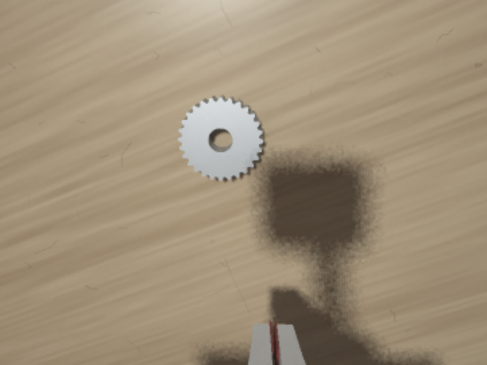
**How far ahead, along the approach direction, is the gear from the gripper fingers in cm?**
4.6 cm.

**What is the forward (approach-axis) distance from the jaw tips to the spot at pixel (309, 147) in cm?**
5.6 cm.

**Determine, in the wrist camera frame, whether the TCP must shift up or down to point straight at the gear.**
Up.

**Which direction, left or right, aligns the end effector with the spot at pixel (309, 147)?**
Right.

